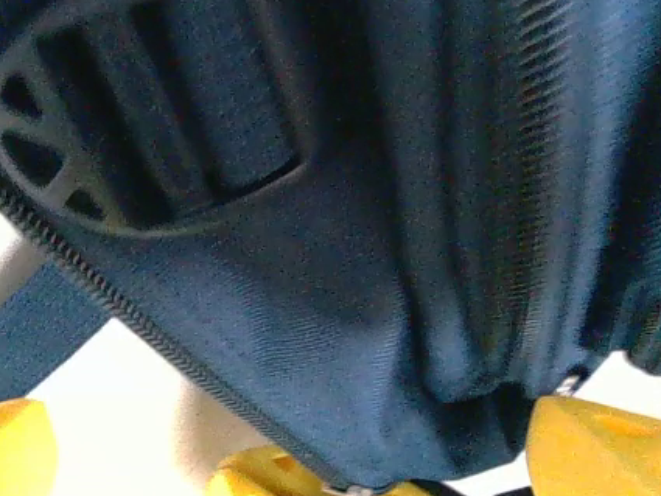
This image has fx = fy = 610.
What's the range from the camera to the spot at pixel (x=41, y=345), in cm? -> 14cm
From where this photo was taken, how far away is the spot at pixel (x=290, y=487), in cm? -> 16cm
Is the separation between the spot at pixel (x=557, y=448) and the camera under 16cm? -> Yep
Which is further off, the spot at pixel (x=226, y=428) or the spot at pixel (x=14, y=317)? -> The spot at pixel (x=226, y=428)
Find the depth of the spot at pixel (x=83, y=495). (in cm) -> 17cm
